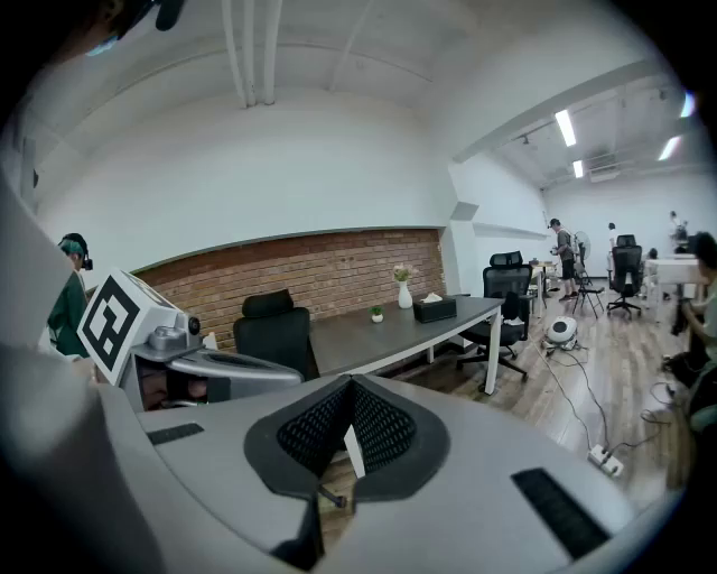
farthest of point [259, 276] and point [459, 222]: point [459, 222]
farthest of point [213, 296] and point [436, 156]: point [436, 156]
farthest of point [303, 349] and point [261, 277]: point [261, 277]
